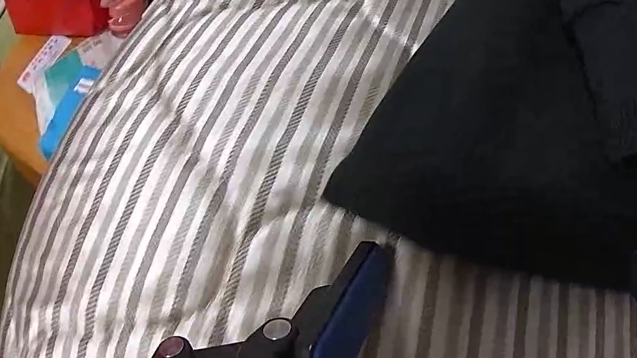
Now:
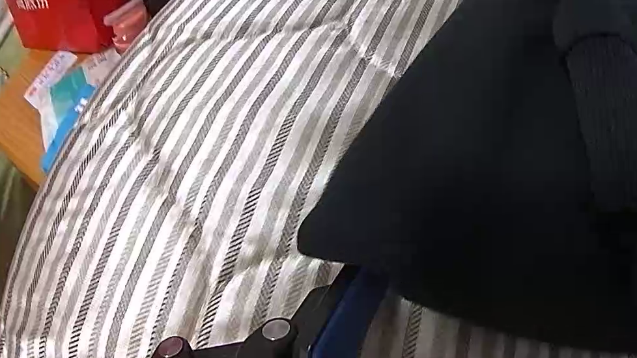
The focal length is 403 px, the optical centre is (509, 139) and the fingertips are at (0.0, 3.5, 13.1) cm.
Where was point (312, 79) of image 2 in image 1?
[330, 46]
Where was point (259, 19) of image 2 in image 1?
out of view
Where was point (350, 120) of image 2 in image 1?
[369, 83]
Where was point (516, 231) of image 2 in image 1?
[529, 178]
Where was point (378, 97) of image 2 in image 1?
[394, 63]
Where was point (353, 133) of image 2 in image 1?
[373, 94]
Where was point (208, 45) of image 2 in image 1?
[226, 15]
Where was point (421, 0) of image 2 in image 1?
out of view
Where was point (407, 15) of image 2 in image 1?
out of view
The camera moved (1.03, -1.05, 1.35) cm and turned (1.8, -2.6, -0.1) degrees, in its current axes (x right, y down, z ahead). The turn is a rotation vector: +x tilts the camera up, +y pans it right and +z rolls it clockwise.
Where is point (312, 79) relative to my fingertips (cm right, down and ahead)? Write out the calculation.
In image 1: (330, 46)
Lens distortion: large, but it mostly cancels out here
Corrected for the turn = (330, 46) rotated by (-1.8, 2.6, 0.1) degrees = (353, 61)
Parallax in x = 353 − 312 = 41 px
Pixels from centre = 353 − 509 = -156 px
Depth = (focal length × move right − pixels from centre × move ahead) / parallax = (403 × 1.03 − (-156) × 1.35) / 41 = (415.09 − (-210.6)) / 41 = 625.69 / 41 = 15.3 cm
Right of the camera ≈ -8.3 cm
Down from the camera ≈ -2.5 cm
Offset = (right, down, depth) − fingertips = (-8.3, -2.5, 15.3) − (0.0, 3.5, 13.1) = (-8.3, -6.0, 2.2) cm
Would closing now pinch that exact spot? no
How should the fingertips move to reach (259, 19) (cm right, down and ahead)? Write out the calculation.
In image 1: out of view, so can't triangulate
Estimated depth ≈ 15.2 cm
Right of the camera ≈ -11.4 cm
Down from the camera ≈ -5.5 cm
Offset = (right, down, depth) − fingertips = (-11.4, -5.5, 15.2) − (0.0, 3.5, 13.1) = (-11.4, -9.0, 2.1) cm
Would closing now pinch that exact spot? no
